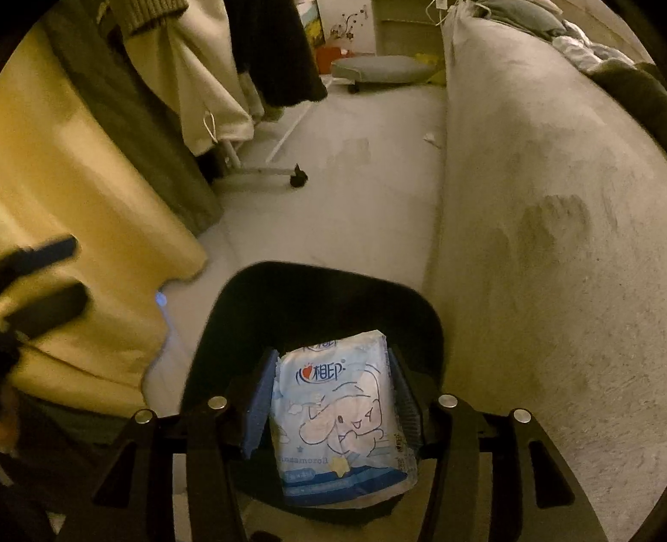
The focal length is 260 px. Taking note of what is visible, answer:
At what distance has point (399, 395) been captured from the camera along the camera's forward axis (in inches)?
3.49

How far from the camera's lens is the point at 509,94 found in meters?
0.184

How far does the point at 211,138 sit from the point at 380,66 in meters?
0.951

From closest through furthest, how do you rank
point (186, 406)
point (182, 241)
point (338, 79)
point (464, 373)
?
point (464, 373), point (186, 406), point (182, 241), point (338, 79)

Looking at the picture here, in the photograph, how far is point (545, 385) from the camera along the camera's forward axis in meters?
0.072

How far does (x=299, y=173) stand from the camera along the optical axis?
2.200 ft

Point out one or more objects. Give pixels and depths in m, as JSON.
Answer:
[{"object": "open black plastic trash bin", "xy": [324, 303], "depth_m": 0.236}, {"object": "pale floor", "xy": [354, 200], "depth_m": 0.651}, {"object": "beige bed", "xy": [546, 209], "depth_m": 0.109}]

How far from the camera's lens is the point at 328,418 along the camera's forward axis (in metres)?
0.089

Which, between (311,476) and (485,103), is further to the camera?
(485,103)

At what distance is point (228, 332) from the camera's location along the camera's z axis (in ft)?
0.802

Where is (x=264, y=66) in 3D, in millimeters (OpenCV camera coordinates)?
(-125, -376, 359)

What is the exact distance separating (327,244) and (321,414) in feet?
1.718

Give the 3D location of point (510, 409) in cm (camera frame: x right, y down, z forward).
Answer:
(7.9, 6.0, 8.5)

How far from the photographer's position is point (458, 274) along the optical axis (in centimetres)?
23.2

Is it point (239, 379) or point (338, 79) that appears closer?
point (239, 379)

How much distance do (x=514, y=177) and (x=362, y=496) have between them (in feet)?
0.695

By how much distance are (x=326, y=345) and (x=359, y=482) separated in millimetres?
61

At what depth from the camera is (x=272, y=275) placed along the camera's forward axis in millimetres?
255
